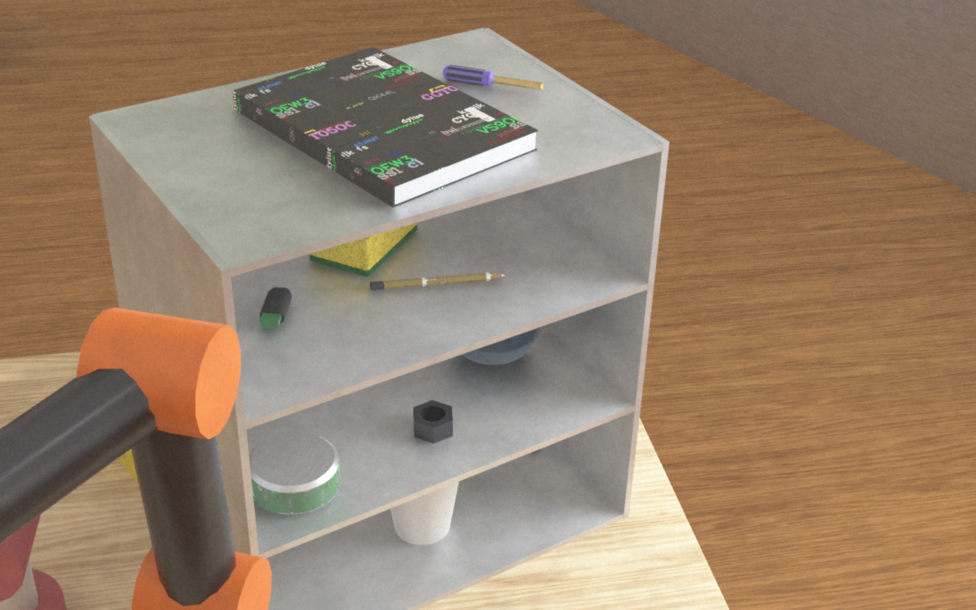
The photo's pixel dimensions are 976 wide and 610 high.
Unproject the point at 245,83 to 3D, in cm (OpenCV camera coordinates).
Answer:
(-23.5, -21.5, 129.6)

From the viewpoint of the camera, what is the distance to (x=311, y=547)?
1405 millimetres

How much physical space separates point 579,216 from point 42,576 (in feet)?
2.114

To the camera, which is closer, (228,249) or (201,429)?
(201,429)

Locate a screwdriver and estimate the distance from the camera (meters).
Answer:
(484, 78), 1.293 meters

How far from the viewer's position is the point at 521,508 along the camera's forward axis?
1.461 m

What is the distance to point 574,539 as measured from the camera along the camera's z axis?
143.1 centimetres

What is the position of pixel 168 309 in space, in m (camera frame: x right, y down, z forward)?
(-0.281, 0.004, 1.179)

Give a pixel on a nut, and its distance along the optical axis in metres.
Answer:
(433, 422), 1.312 metres

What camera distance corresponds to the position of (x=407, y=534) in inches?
55.31

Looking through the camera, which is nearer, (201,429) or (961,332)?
(201,429)

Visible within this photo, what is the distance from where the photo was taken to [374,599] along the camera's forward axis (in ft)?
4.412

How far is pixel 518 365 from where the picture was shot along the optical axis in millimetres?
1428

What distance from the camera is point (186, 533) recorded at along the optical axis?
104.6 centimetres

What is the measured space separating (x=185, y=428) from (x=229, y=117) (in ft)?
1.251

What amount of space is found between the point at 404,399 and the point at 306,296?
0.178m

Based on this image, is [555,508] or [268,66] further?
[268,66]

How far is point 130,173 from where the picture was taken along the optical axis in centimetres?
116.1

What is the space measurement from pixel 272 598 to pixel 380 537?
136 millimetres
